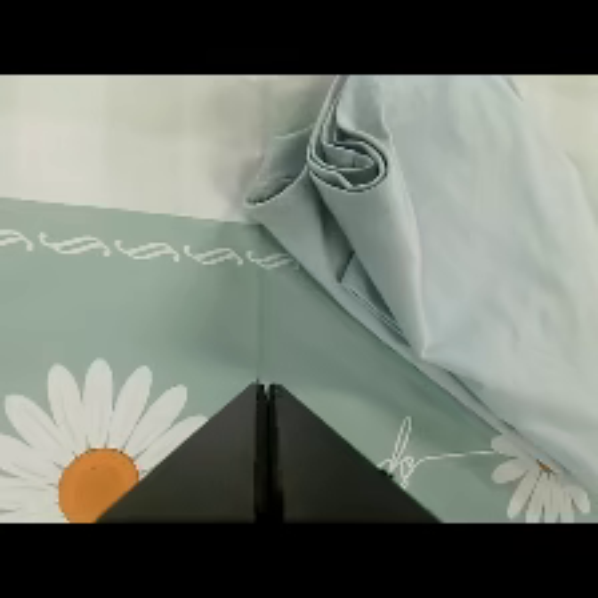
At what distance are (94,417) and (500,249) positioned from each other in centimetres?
28.1

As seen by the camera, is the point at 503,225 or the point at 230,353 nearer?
the point at 230,353

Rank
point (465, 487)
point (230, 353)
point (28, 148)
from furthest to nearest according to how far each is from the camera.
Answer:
point (465, 487)
point (230, 353)
point (28, 148)

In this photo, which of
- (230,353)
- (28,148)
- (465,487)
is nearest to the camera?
(28,148)

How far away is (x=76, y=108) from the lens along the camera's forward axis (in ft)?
0.975

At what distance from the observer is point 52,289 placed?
292 millimetres

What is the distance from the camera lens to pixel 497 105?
426 millimetres

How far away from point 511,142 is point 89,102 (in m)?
0.278

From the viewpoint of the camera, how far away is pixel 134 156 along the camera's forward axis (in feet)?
1.018

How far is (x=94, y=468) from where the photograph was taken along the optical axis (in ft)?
0.983

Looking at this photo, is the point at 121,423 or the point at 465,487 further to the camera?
the point at 465,487

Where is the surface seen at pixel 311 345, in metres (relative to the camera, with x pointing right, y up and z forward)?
(0.018, -0.020, 0.357)

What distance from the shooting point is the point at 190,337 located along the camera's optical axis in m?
0.323

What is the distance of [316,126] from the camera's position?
14.10 inches

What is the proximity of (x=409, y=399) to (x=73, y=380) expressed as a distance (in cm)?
19.9

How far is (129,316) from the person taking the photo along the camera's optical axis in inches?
12.15

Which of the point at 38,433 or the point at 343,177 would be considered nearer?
the point at 38,433

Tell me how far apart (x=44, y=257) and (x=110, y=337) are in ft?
0.156

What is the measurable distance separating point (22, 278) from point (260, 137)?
0.466 ft

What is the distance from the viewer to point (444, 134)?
40.3 cm

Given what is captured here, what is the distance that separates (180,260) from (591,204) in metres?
0.321

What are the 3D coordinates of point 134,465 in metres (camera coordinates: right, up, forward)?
(-0.069, -0.075, 0.309)

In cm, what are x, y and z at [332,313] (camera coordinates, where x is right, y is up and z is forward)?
(3.0, -0.2, 36.4)
